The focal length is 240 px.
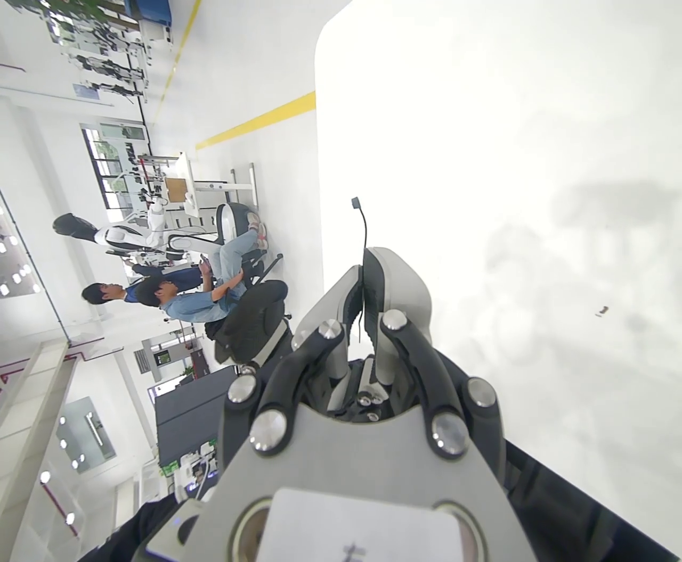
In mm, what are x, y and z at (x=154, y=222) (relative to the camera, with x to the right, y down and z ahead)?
(-1874, -362, 2146)

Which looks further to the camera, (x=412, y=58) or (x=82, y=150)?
(x=82, y=150)

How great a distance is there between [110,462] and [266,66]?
7.312 meters

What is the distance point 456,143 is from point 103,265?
6783mm

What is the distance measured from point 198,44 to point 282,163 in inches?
102.32

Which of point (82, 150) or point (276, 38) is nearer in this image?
point (276, 38)

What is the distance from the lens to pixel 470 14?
0.248 metres

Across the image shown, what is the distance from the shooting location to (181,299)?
76.21 inches

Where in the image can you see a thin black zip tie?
(364,229)

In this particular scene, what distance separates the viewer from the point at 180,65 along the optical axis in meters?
3.835

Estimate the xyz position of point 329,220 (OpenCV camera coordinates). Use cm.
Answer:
(-6.8, -9.1, 50.9)

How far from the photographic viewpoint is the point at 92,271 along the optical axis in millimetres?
4566

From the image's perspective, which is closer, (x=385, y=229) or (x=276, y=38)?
(x=385, y=229)

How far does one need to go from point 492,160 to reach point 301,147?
5.888ft

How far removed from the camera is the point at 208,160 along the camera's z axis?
378.4 cm

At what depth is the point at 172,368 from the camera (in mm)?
5030

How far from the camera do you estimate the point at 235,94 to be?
248.2 centimetres

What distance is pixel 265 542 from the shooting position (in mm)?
41
